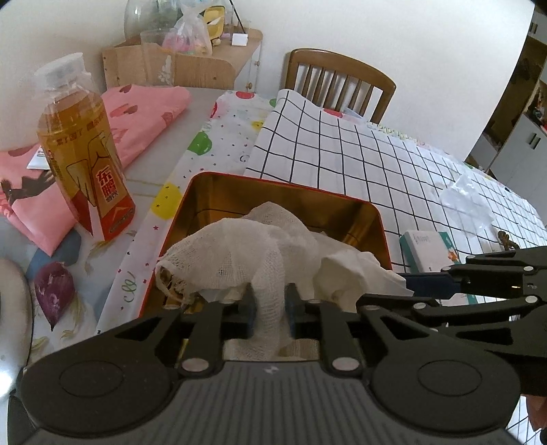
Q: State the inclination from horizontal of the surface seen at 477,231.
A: 0°.
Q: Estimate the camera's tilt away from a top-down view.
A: 39°.
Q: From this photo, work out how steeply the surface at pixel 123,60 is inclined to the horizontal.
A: 84°.
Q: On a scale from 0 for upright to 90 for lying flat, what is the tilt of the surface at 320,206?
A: 2°.
